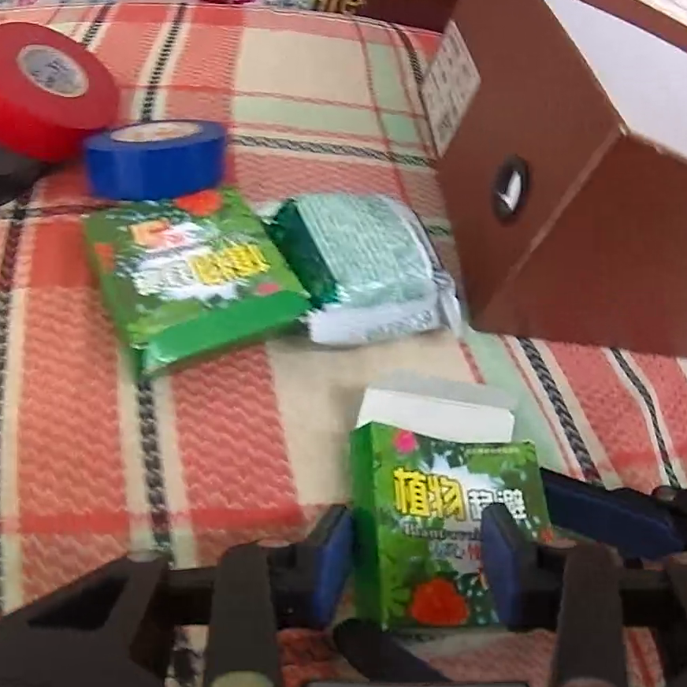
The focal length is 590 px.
The vector from the green box located at x=430, y=506 to the plaid cloth located at x=36, y=467 has a length of 10.8 centimetres.
As for the brown open box located at x=666, y=254 and the green packet located at x=194, y=286, the farther away is the brown open box.
Measured from the camera, the closer of the silvery packet located at x=375, y=270 and the plaid cloth is the plaid cloth.
For the silvery packet located at x=375, y=270, the width is 4.7 centimetres.
